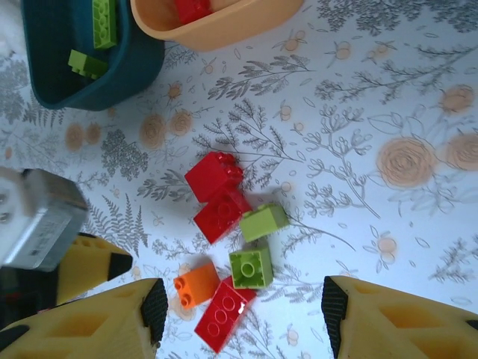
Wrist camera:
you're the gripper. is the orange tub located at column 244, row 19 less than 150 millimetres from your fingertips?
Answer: no
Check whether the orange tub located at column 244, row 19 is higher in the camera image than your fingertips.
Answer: yes
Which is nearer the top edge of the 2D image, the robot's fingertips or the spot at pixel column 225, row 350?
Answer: the robot's fingertips
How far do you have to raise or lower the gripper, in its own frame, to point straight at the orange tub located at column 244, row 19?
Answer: up by 90 millimetres
